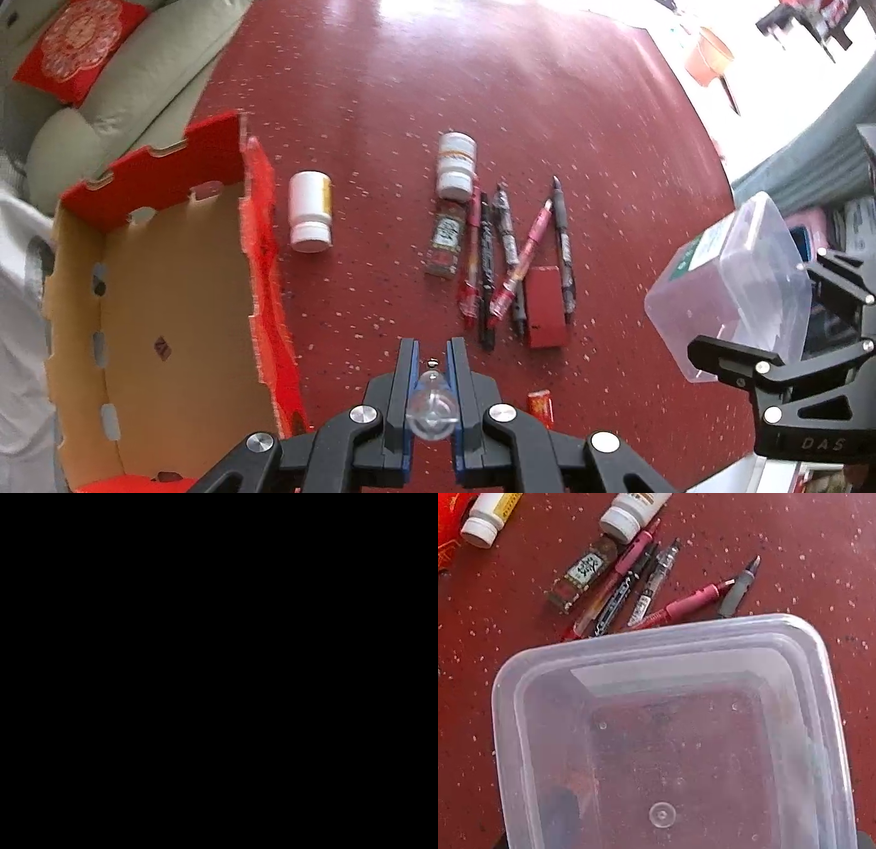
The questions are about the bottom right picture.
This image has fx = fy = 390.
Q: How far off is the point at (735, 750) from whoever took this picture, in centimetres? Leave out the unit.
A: 7.3
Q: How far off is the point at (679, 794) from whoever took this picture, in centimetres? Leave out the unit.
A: 7.4
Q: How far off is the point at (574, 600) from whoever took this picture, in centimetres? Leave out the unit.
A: 28.1
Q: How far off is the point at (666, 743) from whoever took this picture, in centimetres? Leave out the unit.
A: 7.5
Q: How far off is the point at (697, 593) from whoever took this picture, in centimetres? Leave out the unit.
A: 26.8
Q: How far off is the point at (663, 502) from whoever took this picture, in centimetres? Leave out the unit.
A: 28.4
